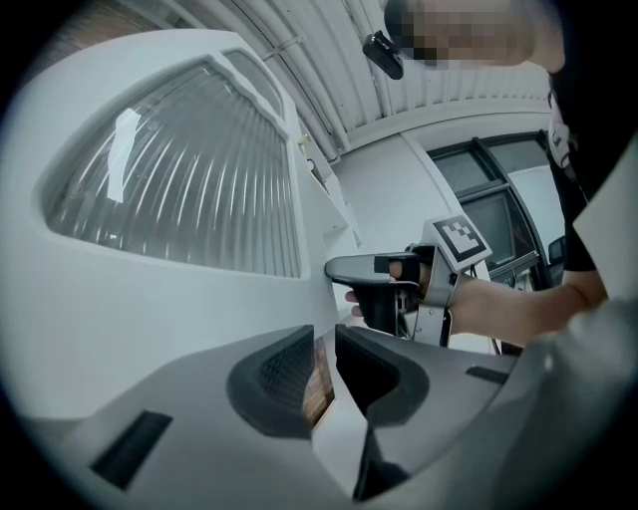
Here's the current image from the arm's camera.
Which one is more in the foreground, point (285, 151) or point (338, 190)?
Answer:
point (285, 151)
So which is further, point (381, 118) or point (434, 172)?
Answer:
point (381, 118)
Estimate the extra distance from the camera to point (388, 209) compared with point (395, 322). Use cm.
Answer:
98.9 cm
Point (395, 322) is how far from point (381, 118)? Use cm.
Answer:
194.0 cm
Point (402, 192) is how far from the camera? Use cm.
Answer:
112.9 cm
